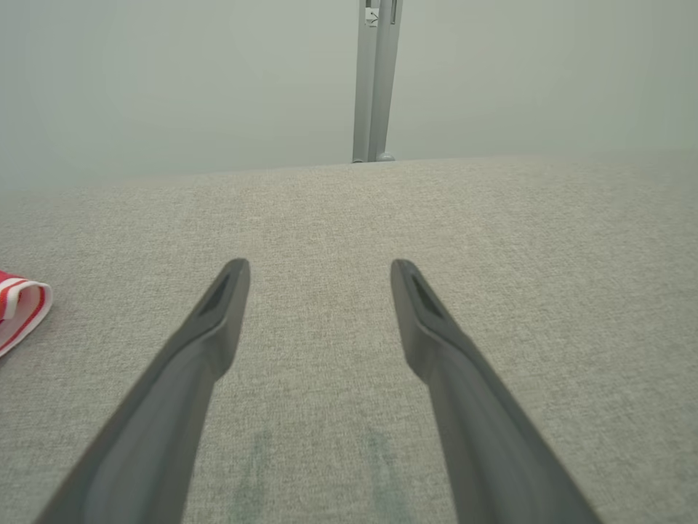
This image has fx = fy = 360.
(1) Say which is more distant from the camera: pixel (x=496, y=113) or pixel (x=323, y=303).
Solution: Pixel (x=496, y=113).
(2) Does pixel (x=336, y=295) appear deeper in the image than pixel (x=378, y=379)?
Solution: Yep.
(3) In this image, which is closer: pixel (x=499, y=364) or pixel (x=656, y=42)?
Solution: Pixel (x=499, y=364).
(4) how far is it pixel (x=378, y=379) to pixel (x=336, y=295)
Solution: ~5.5 cm.
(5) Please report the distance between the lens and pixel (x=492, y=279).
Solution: ~21.9 cm.
